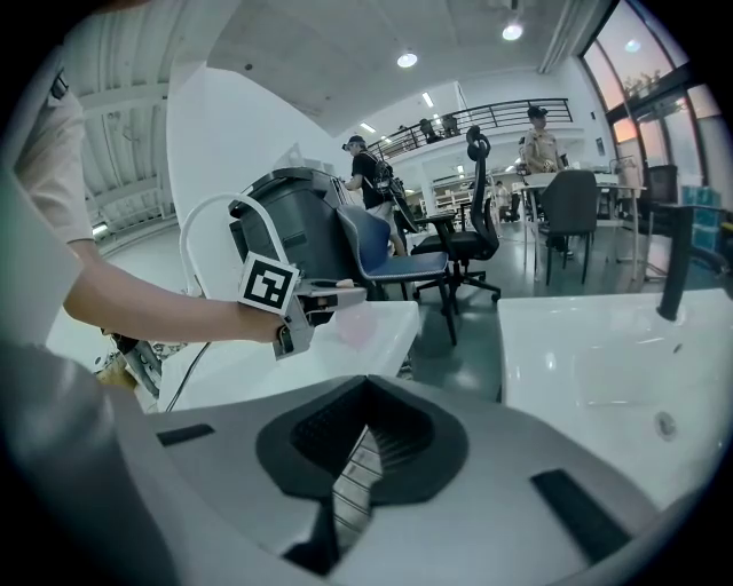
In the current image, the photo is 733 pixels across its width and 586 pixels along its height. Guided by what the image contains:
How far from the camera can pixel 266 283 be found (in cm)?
19.9

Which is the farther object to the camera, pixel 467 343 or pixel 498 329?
pixel 467 343

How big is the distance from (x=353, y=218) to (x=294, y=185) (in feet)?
1.042

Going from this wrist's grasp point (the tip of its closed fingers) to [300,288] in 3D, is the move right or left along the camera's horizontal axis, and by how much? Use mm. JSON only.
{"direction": "left", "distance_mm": 90}

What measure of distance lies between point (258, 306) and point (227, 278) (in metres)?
0.803

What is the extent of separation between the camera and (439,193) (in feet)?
14.504

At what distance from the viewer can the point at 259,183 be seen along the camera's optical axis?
0.586 metres

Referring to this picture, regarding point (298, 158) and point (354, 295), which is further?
point (298, 158)

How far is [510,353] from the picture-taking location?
178 millimetres

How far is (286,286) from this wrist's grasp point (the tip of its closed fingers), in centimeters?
15.4

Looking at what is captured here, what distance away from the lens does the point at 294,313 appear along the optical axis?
226mm

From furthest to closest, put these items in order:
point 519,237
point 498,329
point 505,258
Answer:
point 519,237 > point 505,258 > point 498,329

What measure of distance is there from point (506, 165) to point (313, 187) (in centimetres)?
548.6

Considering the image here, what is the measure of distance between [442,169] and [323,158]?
11.970 feet

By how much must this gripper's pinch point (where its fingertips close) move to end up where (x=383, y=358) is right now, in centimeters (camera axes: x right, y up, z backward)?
(2.9, -4.2, -12.1)

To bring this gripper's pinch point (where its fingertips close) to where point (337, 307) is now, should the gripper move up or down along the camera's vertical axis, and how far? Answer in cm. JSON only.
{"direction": "up", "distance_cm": 2.6}

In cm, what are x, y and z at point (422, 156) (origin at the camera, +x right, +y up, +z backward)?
(157.0, 385.0, -406.7)

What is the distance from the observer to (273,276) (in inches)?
7.96

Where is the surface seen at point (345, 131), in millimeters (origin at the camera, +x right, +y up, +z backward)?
(-641, 4664, -3932)

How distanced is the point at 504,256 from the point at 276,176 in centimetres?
227.6

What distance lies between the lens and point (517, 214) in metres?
3.632

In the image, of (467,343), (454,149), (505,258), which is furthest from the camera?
(454,149)

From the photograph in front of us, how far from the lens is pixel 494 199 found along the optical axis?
3.466 m

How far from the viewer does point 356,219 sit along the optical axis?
85.3 centimetres

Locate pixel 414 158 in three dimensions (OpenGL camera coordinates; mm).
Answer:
(1358, 3834, -4181)

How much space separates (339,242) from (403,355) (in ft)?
2.220

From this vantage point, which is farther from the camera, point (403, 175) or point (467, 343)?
point (403, 175)
